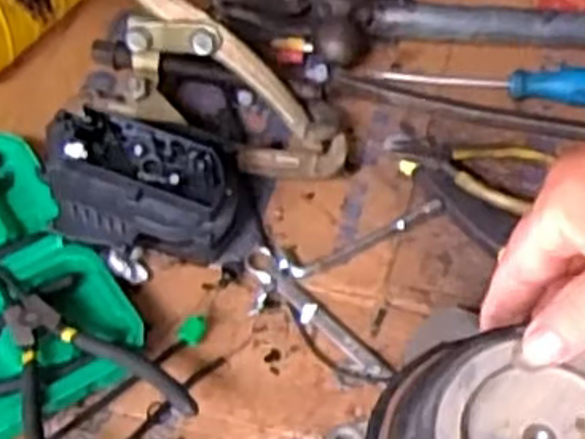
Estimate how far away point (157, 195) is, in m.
0.58
